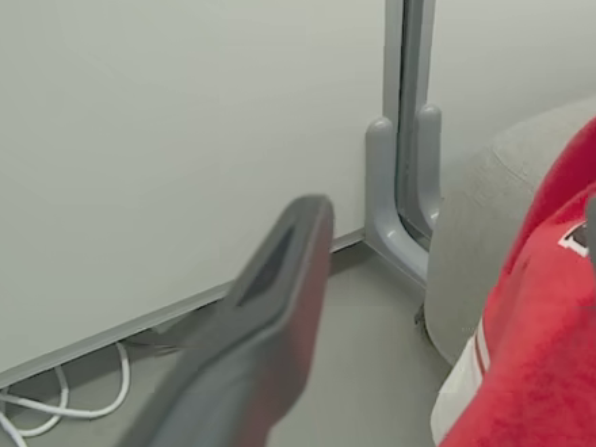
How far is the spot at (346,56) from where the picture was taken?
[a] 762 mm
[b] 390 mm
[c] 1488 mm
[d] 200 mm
[a]
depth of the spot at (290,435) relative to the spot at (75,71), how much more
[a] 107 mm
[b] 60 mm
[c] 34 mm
[a]
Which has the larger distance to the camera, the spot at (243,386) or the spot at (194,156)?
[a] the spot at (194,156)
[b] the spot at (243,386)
[a]
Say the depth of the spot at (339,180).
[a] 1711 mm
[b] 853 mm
[b]
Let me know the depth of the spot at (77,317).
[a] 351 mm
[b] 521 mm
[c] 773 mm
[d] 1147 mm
[c]
